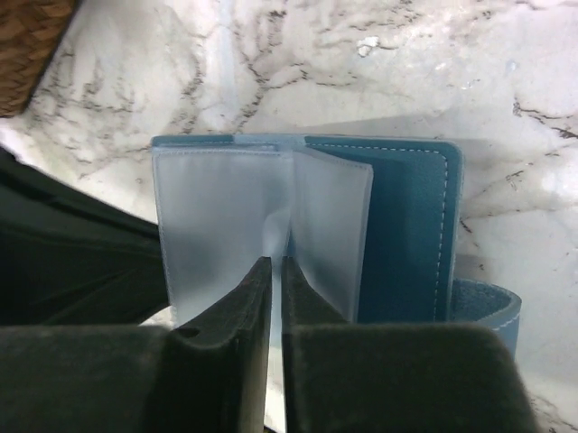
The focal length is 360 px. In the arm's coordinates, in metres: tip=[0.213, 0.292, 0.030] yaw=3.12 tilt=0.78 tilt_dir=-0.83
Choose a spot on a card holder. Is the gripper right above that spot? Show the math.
Card holder: pixel (407, 226)
Where the gripper would land: (298, 251)
Error right in the picture ≈ 0.054 m
Error up in the picture ≈ 0.030 m
Picture right, in the arm's axes = (cos(yaw), sin(yaw)) = (cos(3.12), sin(3.12)) = (-1.000, 0.022)
Picture up, in the arm's axes = (-sin(yaw), cos(yaw)) = (-0.022, -1.000)
Move = error right × picture right + error up × picture up = 0.054 × (-1.000, 0.022) + 0.030 × (-0.022, -1.000) = (-0.055, -0.029) m
Goal = tip + move = (0.213, 0.292) + (-0.055, -0.029) = (0.158, 0.263) m
Length of the move = √((-0.055)² + (-0.029)²) = 0.062 m
Lined up (within 0.02 m)? 0.062 ≥ 0.02, so no
